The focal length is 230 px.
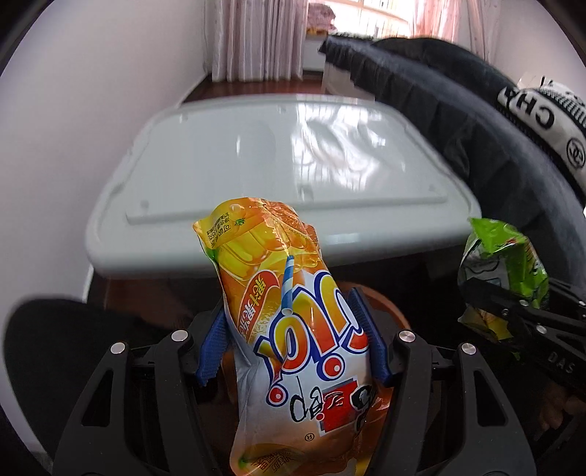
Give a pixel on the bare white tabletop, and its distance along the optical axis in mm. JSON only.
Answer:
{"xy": [256, 154], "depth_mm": 342}

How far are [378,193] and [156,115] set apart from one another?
0.53 m

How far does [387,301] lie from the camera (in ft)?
0.99

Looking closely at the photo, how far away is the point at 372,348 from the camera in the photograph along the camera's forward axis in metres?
0.07

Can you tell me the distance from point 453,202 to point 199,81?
1945 millimetres

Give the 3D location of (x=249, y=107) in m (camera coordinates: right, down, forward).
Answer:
(-0.106, -0.306, 0.454)

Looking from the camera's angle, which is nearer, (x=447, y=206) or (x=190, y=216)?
(x=190, y=216)

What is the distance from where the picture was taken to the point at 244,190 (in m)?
0.29

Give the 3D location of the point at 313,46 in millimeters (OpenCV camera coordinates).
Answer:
(168, -1744, 1488)

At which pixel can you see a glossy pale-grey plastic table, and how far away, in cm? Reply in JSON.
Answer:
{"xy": [220, 161], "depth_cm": 32.5}

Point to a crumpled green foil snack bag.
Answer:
(502, 256)

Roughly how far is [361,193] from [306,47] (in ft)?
6.69

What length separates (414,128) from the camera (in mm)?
460

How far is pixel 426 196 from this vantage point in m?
0.31

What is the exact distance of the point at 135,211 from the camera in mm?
255

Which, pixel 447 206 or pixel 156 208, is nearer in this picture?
pixel 156 208

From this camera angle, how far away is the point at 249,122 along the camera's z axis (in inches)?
16.04

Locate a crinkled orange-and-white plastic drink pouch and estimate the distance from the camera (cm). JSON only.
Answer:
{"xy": [289, 330], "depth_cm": 7.9}

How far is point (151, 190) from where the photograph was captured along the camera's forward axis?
280mm

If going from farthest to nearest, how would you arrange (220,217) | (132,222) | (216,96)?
(216,96) → (132,222) → (220,217)

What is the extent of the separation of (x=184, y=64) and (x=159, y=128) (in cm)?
118.4
